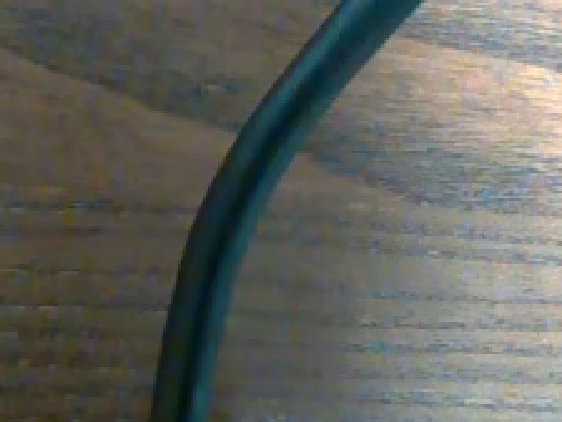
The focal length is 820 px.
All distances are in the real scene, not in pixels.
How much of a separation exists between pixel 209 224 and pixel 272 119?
0.049 ft

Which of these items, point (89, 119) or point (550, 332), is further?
point (550, 332)

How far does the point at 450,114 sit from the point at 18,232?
2.21 inches

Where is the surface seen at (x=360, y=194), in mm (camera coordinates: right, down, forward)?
(10, -2, 104)

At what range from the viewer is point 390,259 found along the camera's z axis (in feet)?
0.348

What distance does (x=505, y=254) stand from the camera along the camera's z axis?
111 millimetres

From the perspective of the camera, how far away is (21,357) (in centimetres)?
9.2

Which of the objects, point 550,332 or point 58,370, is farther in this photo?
point 550,332

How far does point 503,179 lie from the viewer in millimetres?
111

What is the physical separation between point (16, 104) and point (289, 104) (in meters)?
0.033

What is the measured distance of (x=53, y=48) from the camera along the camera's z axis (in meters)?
0.092

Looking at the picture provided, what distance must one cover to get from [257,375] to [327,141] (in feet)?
0.099

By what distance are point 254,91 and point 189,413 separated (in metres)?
0.039

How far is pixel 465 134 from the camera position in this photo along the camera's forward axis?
4.29 inches

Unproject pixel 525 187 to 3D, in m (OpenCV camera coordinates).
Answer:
(0.032, -0.003, 0.112)

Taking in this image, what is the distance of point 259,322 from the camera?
10.1 cm

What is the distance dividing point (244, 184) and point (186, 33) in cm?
1.9

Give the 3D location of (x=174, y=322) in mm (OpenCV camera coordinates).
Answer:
(-13, 13, 97)

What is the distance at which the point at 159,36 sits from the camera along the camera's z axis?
0.096 meters

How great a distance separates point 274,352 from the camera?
0.102m
